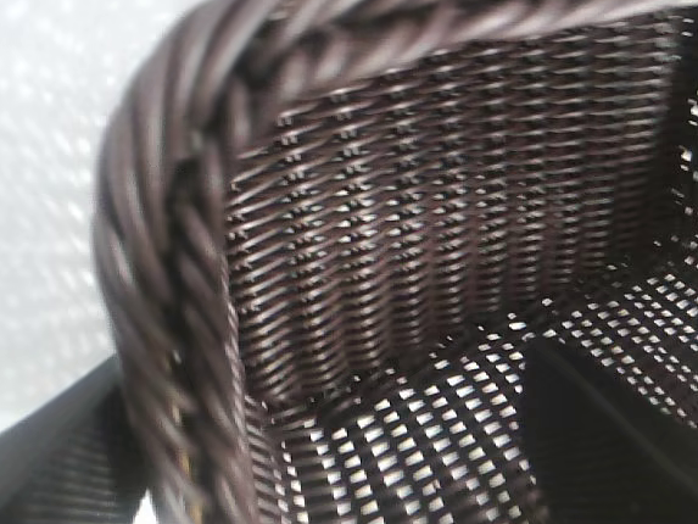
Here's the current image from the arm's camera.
The distance between the lens and the point at (90, 449) is 8.4cm.
The camera is separated from the point at (297, 442) by 24.1cm.
Relative to the point at (71, 246), the point at (289, 433) is further back by 3.4cm.
Taking depth into account, the point at (289, 433) and the point at (90, 449) are 16.4cm apart.
The range from the camera to the point at (599, 520) is 9.6cm.
The depth of the point at (581, 368) is 10.8cm.
